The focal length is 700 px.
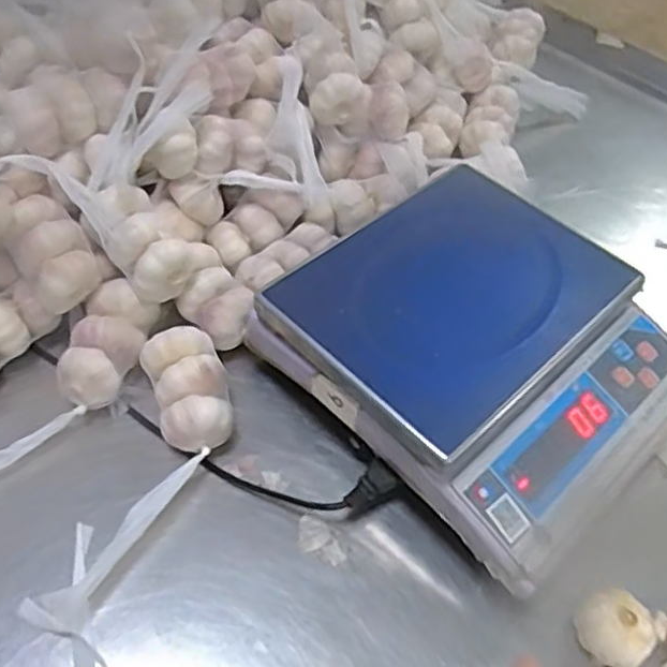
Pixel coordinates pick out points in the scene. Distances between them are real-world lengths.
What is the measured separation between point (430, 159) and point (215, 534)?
1.577ft

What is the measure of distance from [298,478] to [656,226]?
21.37 inches

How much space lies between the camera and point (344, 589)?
55.1 cm

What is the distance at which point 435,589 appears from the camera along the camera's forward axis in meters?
0.56

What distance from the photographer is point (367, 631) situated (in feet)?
1.76

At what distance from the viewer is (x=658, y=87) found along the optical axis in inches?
39.89

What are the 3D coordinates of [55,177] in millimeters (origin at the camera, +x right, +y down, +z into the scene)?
(-250, -140, 619)

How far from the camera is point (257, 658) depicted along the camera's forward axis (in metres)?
0.51

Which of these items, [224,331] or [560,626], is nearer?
[560,626]

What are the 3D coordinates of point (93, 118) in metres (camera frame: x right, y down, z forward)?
(-0.220, -0.197, 0.633)

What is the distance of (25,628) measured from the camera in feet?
1.66

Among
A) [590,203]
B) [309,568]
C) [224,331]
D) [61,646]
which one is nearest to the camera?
[61,646]

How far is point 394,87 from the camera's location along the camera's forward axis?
2.543 feet

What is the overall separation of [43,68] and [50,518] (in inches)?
18.24

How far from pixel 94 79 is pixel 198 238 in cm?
17.5

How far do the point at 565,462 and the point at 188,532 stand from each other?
0.30 m

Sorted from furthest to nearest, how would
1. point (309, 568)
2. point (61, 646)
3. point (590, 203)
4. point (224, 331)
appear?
point (590, 203)
point (224, 331)
point (309, 568)
point (61, 646)

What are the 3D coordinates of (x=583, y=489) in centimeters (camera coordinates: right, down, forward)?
(19.4, 12.0, 55.9)

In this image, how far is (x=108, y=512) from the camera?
571 millimetres

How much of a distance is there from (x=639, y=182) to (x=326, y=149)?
1.355 ft

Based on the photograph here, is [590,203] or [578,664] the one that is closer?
[578,664]

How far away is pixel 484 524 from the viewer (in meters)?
0.52

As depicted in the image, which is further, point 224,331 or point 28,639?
point 224,331
